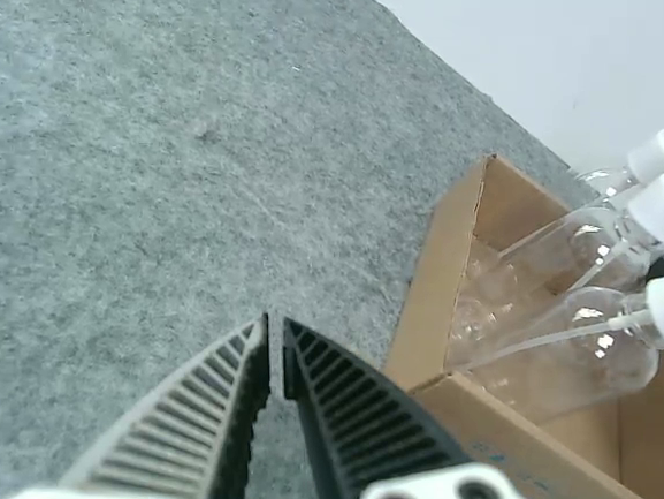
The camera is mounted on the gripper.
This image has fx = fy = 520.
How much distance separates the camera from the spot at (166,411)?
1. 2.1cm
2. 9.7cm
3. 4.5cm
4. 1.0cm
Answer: 2. 9.7cm
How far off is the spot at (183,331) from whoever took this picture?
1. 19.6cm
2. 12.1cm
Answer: 1. 19.6cm
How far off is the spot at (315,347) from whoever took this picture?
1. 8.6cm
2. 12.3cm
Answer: 2. 12.3cm
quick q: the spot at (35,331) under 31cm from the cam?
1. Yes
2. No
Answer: 1. Yes
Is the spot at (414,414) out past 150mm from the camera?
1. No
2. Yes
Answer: 1. No
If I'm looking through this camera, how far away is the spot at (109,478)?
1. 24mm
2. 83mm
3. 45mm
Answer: 2. 83mm
